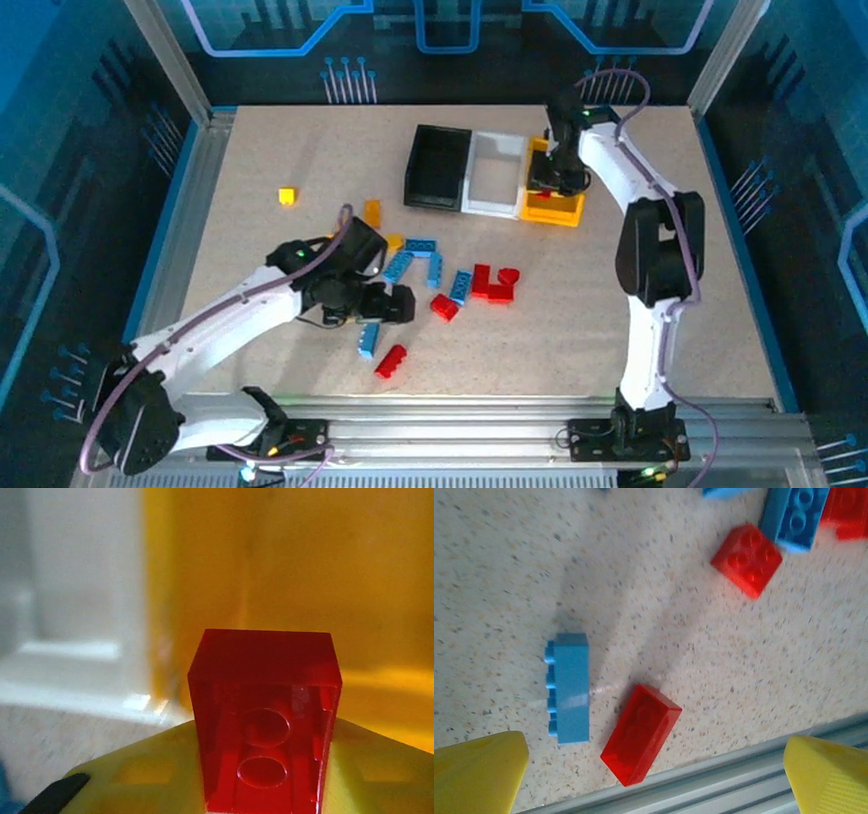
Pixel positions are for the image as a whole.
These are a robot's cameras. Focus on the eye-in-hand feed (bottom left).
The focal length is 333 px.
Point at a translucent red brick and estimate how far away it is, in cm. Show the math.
Location: (265, 712)
Opposite edges: (196, 720), (332, 724)
Size in the image = sqrt((332 - 196)^2 + (724 - 720)^2) = 136 px
Actual size ≈ 3.1 cm
Depth = focal length * actual size / size in the image = 333 * 3.1 / 136 = 7.6 cm
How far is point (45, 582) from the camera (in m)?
0.188
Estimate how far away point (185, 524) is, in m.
0.097
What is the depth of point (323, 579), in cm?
15.7
